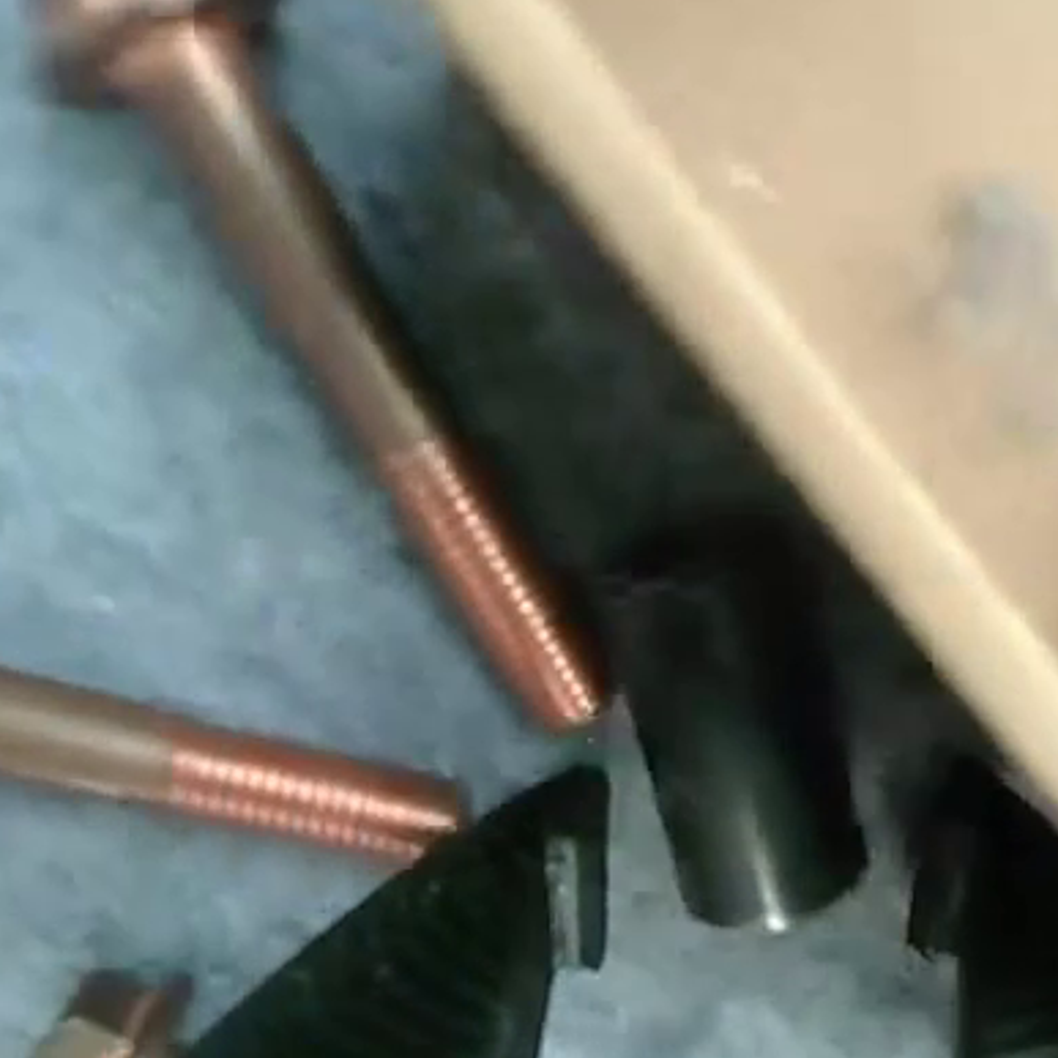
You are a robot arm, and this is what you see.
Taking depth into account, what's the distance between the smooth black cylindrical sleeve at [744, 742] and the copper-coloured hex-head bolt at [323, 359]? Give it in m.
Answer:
~0.05 m
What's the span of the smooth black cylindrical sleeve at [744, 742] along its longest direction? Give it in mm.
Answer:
~35 mm
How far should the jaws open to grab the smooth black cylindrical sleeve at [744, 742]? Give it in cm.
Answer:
~2 cm
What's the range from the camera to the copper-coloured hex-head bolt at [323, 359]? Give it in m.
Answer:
~0.10 m
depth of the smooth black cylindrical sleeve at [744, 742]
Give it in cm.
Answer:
~10 cm
